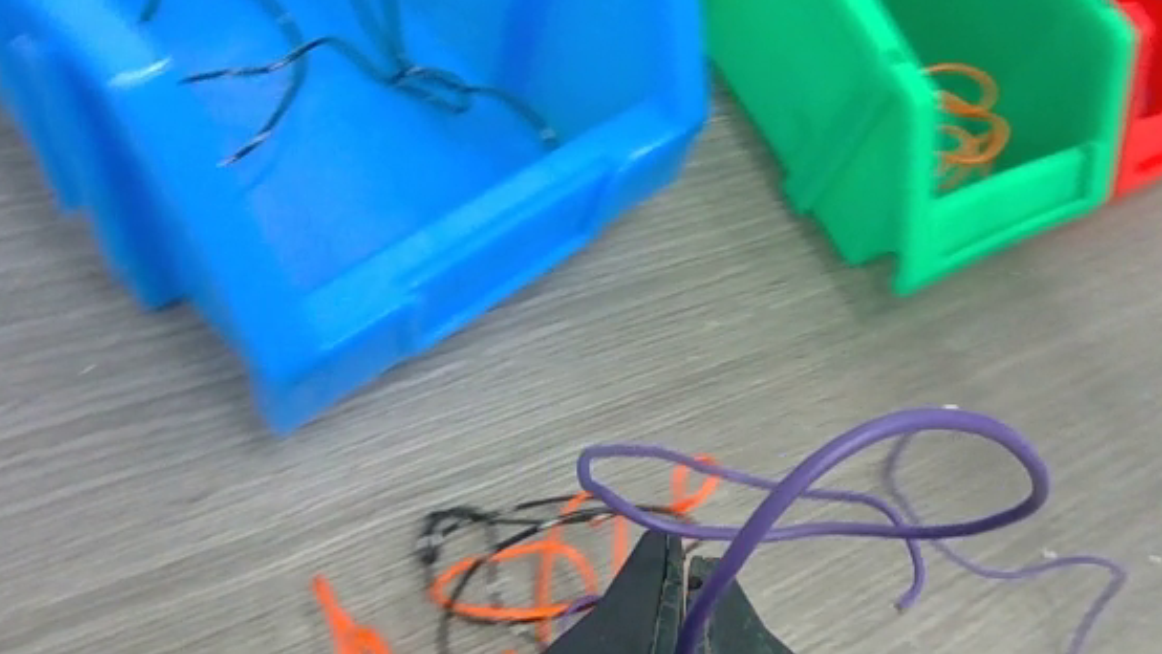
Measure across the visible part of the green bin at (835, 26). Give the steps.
Physical size: about 14.1 cm
Edges: (756, 124), (1123, 124)
Size in the image = 1123 - 756 = 367 px
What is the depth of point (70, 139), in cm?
18.2
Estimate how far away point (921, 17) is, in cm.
39.1
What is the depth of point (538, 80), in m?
0.297
